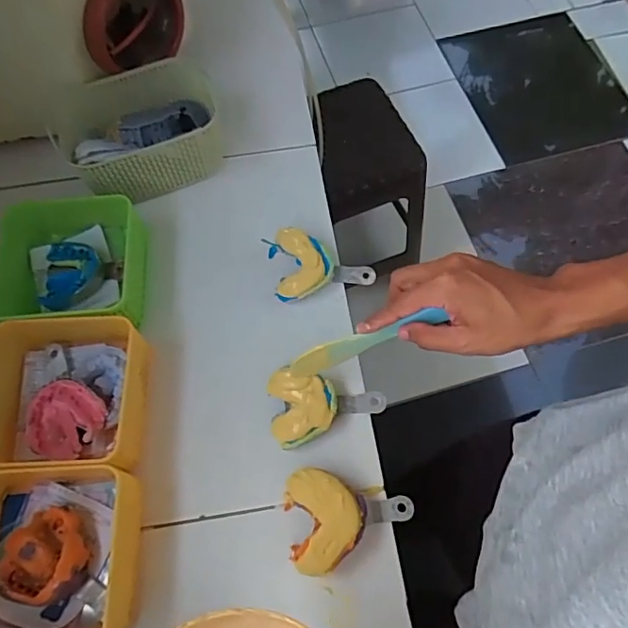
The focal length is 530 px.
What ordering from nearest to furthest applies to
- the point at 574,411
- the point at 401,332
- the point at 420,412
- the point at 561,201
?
the point at 574,411
the point at 401,332
the point at 420,412
the point at 561,201

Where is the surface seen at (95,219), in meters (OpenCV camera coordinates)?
(-0.235, -0.102, 0.569)

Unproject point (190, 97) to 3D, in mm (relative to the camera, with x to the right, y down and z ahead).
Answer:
(-144, -254, 620)

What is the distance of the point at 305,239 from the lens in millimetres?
538

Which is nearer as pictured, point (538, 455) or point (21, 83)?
point (538, 455)

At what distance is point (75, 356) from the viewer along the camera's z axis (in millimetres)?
520

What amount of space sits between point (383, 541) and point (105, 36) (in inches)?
22.69

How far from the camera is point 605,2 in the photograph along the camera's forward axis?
1.906 metres

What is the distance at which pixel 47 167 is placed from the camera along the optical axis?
0.624 m

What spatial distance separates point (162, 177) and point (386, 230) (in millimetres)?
767

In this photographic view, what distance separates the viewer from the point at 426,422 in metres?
1.014

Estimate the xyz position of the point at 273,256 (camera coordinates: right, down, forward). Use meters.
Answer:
(-0.043, -0.063, 0.573)

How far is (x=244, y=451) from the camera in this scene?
0.534 m

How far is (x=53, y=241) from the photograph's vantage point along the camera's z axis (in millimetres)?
585

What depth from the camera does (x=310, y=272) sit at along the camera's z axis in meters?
0.533

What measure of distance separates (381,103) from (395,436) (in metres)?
0.694

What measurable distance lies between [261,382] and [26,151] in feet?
1.310

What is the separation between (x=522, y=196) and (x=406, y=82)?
108.3 centimetres

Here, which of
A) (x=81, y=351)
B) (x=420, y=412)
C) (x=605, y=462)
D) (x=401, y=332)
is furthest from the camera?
(x=420, y=412)

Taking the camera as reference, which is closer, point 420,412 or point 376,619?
point 376,619

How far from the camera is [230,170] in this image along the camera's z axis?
626 mm

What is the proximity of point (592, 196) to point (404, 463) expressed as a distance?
1064 mm

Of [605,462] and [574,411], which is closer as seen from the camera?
[605,462]
